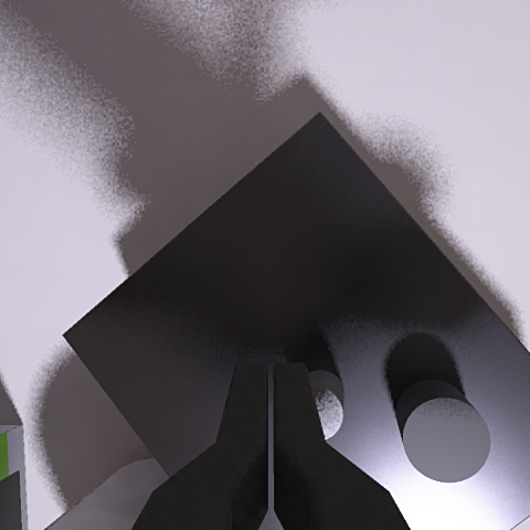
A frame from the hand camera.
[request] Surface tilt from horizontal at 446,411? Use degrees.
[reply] 0 deg
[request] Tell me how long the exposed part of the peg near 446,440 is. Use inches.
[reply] 1 in
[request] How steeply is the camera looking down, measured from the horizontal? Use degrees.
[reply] 81 deg
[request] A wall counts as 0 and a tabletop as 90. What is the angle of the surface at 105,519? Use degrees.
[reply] 0 deg
